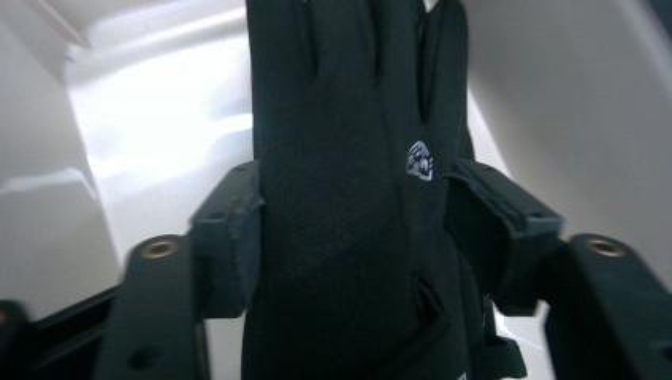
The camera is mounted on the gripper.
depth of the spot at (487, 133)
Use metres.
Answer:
0.172
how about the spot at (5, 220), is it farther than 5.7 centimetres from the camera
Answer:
Yes.
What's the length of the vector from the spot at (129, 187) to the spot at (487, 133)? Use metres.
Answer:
0.166
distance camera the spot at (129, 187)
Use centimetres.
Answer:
13.9
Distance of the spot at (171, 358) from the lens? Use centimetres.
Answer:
4.9
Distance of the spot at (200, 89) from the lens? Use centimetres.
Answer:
15.2
